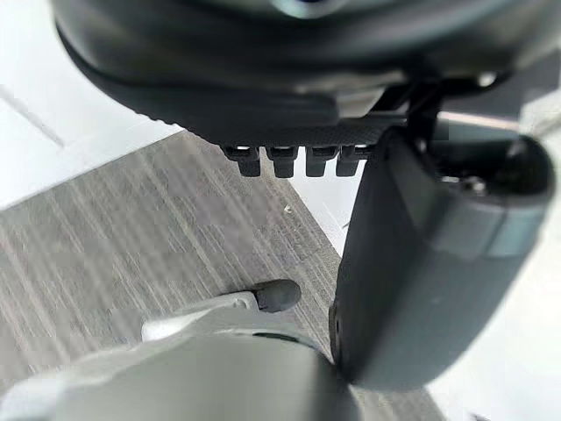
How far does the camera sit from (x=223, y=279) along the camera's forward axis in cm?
57.7

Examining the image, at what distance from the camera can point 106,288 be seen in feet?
1.75

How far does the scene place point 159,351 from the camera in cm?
8.9

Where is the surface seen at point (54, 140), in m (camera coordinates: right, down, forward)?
(-0.468, -0.164, 0.511)

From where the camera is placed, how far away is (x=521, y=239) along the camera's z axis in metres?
0.04

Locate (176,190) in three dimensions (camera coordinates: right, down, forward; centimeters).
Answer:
(-27.0, -7.8, 60.9)

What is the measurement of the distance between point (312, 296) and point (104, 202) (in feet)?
1.66

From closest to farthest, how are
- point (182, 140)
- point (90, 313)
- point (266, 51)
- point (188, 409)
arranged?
point (266, 51)
point (188, 409)
point (90, 313)
point (182, 140)

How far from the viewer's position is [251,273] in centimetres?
59.4

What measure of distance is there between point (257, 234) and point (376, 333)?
56.4 cm

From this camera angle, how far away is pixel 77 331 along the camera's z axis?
50.8 cm

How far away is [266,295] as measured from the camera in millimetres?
571

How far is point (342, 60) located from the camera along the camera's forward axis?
0.145 feet

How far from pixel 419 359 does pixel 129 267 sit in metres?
0.62

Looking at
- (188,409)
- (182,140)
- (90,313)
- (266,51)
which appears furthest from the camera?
(182,140)

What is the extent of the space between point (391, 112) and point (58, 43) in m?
0.54

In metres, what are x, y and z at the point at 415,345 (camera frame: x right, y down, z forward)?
(0.029, 0.028, 0.061)

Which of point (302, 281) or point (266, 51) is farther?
point (302, 281)

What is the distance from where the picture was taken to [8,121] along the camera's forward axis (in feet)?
1.40

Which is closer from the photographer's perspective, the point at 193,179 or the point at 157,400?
the point at 157,400

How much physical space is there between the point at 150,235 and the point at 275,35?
616 mm
